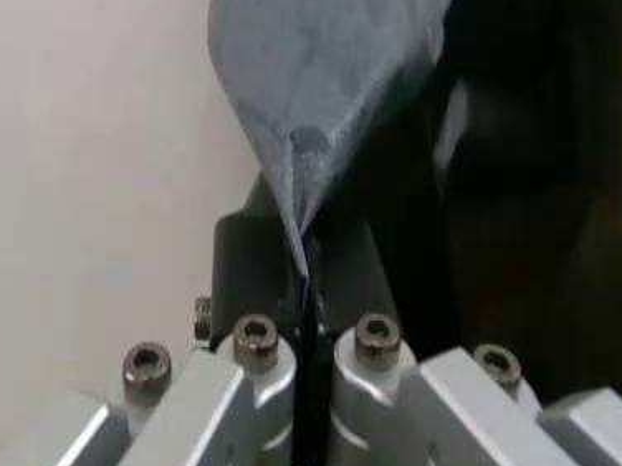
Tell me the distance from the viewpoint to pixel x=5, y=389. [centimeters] 40.5 centimeters.
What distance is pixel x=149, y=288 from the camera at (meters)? 0.429 meters.
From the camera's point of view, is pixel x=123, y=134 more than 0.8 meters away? Nope.
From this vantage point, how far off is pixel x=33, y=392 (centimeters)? 41.4 centimeters.
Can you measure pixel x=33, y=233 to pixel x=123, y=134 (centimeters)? 8.9 centimeters.
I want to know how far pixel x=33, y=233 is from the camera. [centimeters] 38.4 centimeters.
